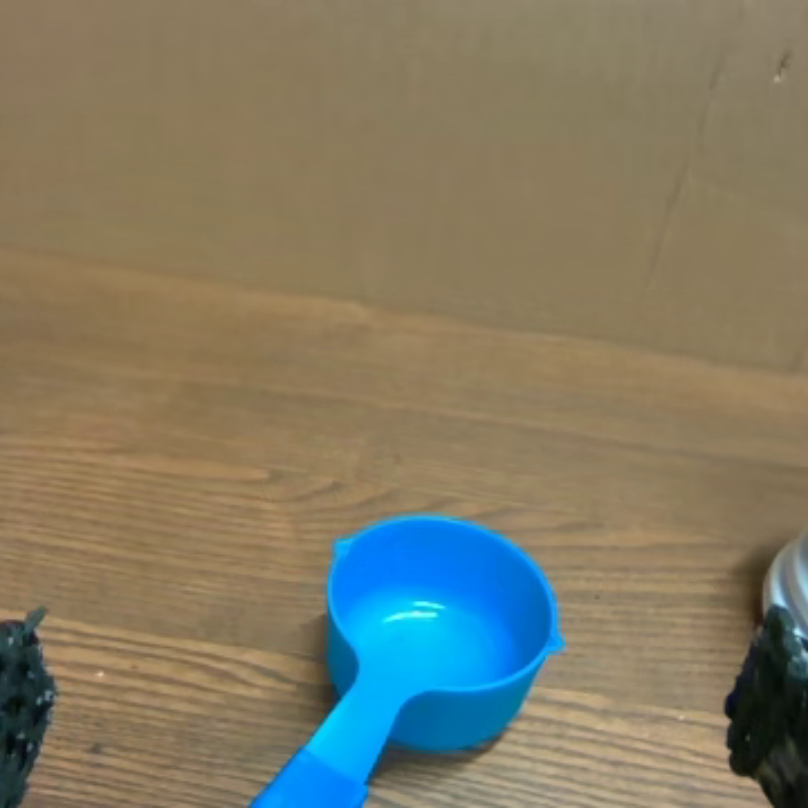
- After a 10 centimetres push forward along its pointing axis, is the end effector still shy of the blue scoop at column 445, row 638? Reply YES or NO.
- YES
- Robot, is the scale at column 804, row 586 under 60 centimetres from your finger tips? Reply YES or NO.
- YES
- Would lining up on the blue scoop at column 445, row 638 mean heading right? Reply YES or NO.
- YES
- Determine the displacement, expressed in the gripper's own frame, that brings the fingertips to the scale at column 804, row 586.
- 17.6 centimetres to the right, 14.1 centimetres down, 18.3 centimetres forward
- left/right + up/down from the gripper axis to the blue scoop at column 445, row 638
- 1.6 centimetres to the right, 15.0 centimetres down
